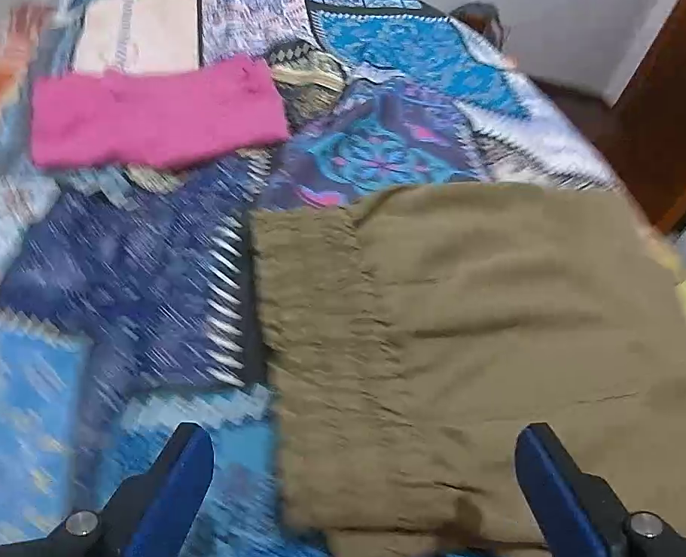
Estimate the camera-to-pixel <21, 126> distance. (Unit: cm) 39.6 centimetres.
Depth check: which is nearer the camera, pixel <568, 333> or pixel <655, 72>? Pixel <568, 333>.
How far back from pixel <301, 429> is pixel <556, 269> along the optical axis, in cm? 9.2 centimetres.
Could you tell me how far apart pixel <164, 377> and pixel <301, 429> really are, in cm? 8.1 centimetres.
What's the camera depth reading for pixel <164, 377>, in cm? 20.9 centimetres.
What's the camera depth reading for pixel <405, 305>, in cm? 21.6 centimetres.
